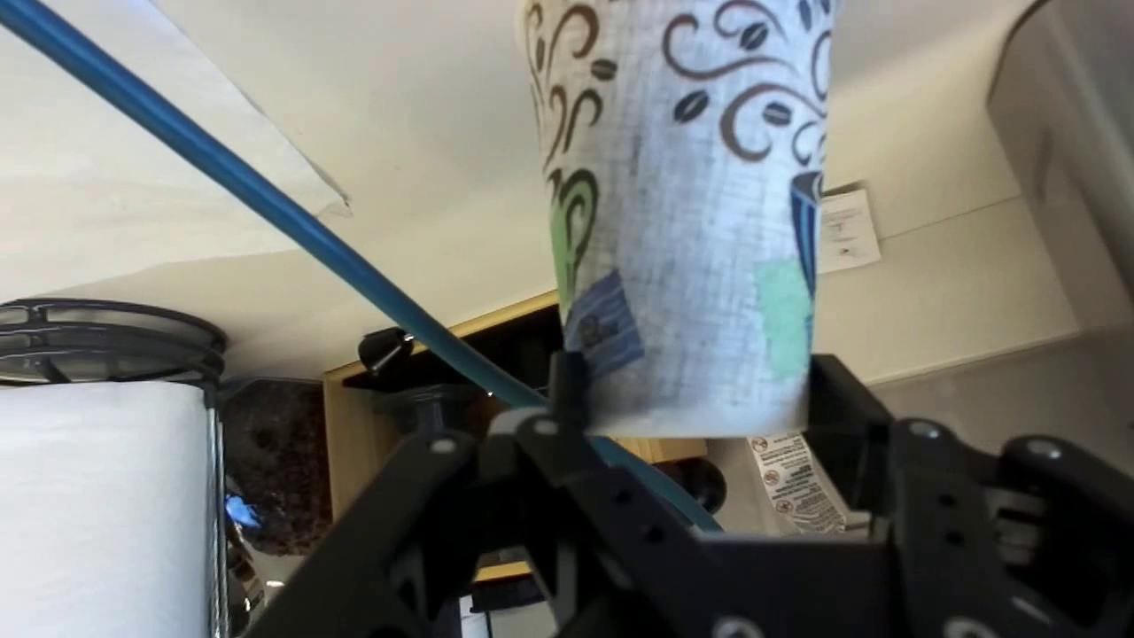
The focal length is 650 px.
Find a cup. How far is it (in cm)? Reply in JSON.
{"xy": [691, 230], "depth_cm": 14.6}
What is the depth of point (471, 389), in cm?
56.9
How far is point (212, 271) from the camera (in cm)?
35.9
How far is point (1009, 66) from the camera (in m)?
0.282
